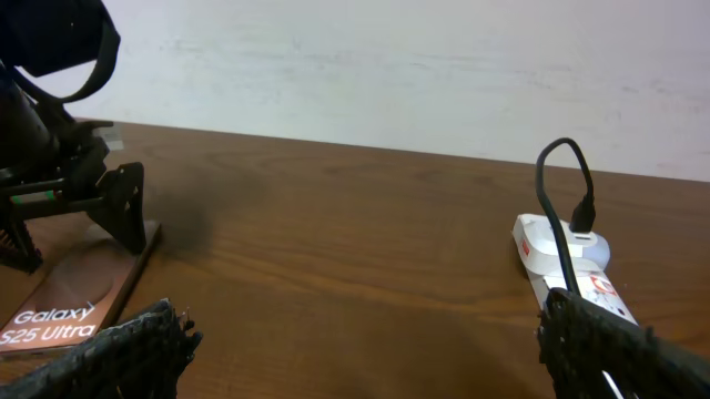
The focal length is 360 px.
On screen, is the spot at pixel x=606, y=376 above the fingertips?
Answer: no
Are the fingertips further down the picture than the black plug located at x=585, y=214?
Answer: yes
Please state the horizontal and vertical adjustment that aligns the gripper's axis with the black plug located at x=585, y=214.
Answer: right: 21.1 cm / down: 7.8 cm
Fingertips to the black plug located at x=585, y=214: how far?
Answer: 31.5 cm
